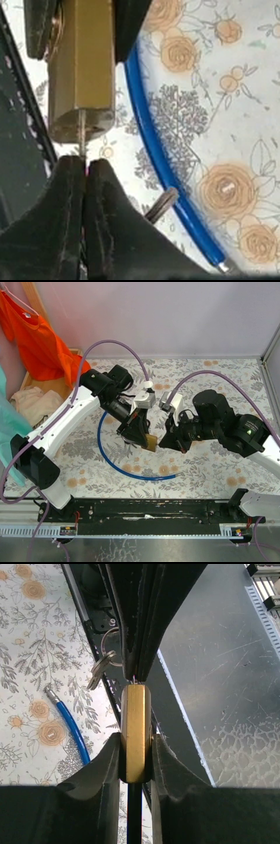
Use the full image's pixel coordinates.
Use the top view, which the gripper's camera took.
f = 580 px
Operator: Quick one: depth of point (71, 35)? (Unit: centimeters)
Robot: 12.9 centimetres
Operator: Need depth of point (174, 106) from the camera. (Unit: centimeters)
Robot: 43.1 centimetres
Operator: How far is point (260, 184) from me, looking through this camera? (Unit: centimeters)
Robot: 42.0 centimetres
Operator: Give me the range from the camera to point (0, 24). (Unit: centimeters)
Robot: 46.2 centimetres
